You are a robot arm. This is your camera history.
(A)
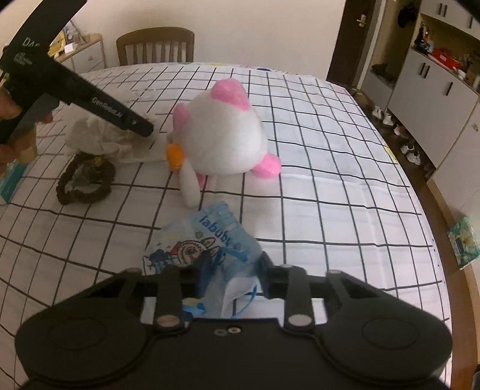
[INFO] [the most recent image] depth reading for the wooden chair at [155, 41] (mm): 822
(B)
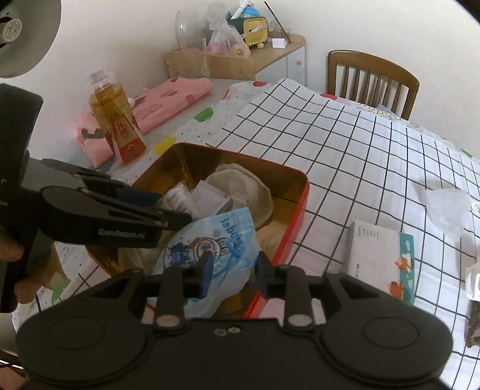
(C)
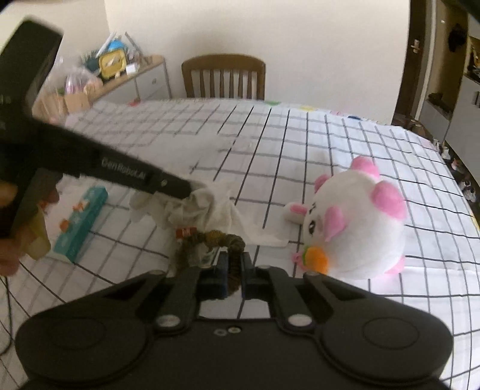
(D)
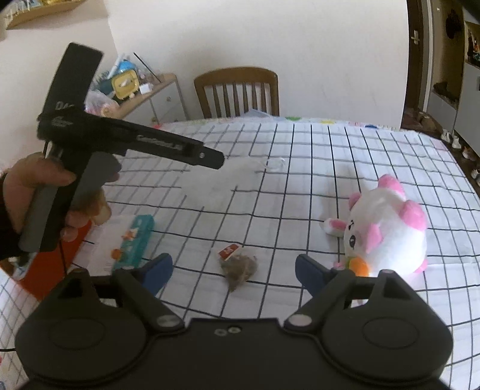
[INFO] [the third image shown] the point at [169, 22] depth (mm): 842
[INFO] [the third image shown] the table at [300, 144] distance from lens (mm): 339
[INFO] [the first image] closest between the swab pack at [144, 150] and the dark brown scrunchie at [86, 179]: dark brown scrunchie
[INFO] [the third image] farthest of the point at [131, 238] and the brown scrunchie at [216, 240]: point at [131, 238]
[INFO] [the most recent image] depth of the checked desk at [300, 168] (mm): 355
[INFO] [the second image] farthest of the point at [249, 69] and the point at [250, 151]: point at [249, 69]
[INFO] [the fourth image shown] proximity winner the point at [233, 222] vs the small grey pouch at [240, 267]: small grey pouch at [240, 267]
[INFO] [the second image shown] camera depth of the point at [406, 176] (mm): 280
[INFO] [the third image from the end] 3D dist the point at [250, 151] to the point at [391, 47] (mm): 987
